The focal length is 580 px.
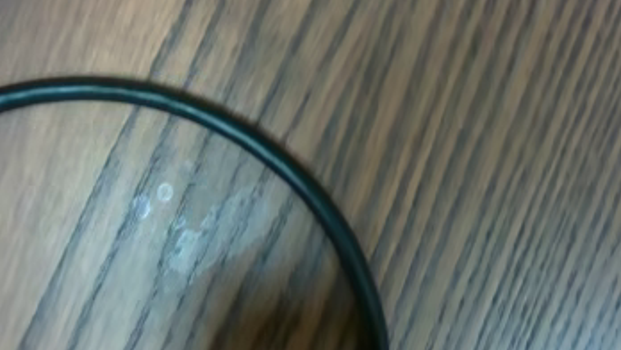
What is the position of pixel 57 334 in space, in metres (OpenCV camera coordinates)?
(-0.052, 0.033, 0.116)

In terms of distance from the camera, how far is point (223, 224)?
11.6 centimetres

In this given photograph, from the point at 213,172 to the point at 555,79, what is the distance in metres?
0.070

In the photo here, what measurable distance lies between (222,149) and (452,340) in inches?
2.38

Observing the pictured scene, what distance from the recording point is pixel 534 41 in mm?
115

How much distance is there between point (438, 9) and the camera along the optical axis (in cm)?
11.4

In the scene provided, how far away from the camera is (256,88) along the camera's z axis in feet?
0.377

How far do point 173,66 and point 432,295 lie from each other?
0.225 feet

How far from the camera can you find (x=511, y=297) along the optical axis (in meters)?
0.116

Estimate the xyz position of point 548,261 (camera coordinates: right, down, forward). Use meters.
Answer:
(0.048, 0.018, 0.116)

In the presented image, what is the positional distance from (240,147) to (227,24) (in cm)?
2.4

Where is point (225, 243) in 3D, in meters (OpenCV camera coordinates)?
(-0.017, 0.014, 0.116)

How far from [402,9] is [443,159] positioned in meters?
0.030

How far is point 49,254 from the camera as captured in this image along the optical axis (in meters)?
0.116

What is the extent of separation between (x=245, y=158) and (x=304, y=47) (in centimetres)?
2.4

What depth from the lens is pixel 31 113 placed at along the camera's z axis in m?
0.115

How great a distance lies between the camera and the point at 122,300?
116 millimetres

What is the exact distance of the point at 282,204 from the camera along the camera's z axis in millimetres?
116
